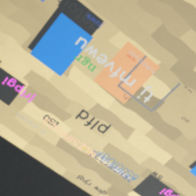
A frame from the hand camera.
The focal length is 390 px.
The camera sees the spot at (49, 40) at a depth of 17 in.
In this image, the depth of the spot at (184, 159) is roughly 19 in.
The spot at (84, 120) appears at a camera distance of 19 in.
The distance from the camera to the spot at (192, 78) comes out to 17 in.
